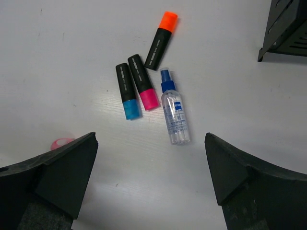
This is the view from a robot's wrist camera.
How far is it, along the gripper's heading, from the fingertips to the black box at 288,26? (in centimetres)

12.3

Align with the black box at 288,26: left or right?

right

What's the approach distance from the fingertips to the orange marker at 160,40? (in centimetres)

23.0

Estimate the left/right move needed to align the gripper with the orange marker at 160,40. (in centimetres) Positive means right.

1.0

